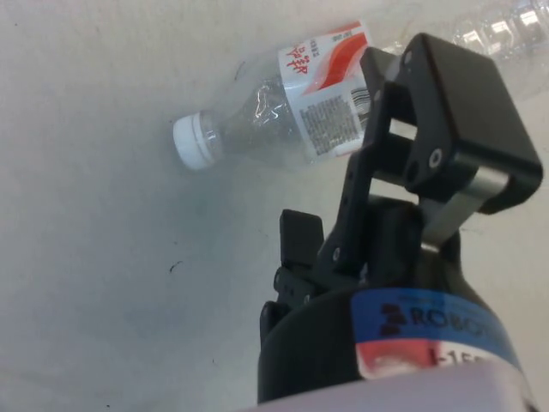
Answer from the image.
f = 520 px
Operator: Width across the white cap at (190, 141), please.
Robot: 17 mm
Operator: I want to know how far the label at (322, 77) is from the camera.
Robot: 260 mm
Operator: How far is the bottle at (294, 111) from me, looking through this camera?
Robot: 267 mm
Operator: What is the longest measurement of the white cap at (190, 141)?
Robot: 31 mm
